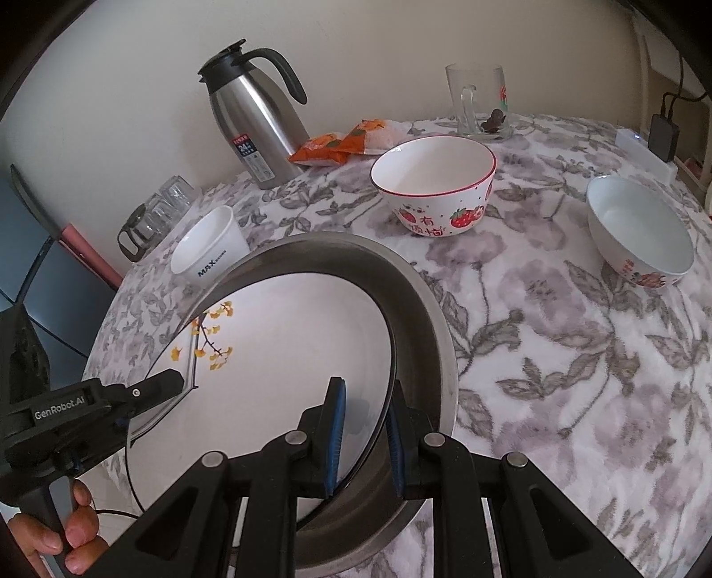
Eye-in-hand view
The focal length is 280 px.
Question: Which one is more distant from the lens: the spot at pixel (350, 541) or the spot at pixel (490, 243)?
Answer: Probably the spot at pixel (490, 243).

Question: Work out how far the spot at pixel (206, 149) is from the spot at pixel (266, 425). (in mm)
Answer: Around 702 mm, point to point.

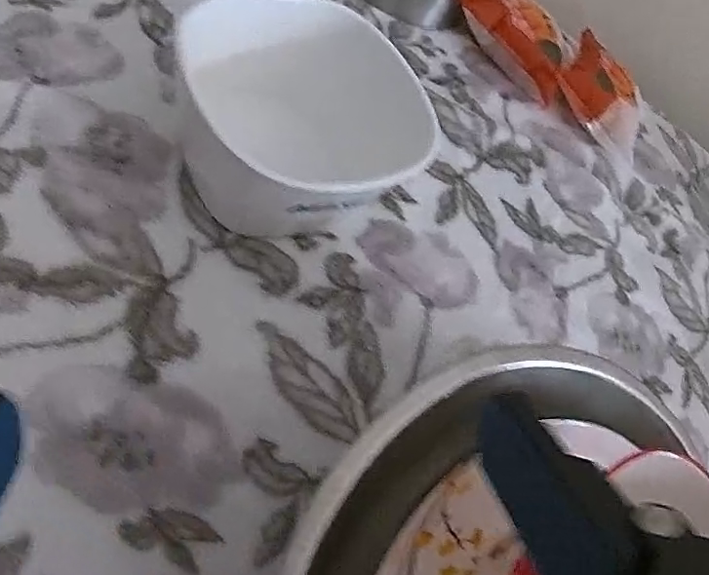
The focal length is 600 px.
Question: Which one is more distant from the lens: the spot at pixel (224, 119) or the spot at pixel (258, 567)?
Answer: Probably the spot at pixel (224, 119).

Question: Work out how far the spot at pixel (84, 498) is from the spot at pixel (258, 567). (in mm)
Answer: Around 69 mm, point to point.

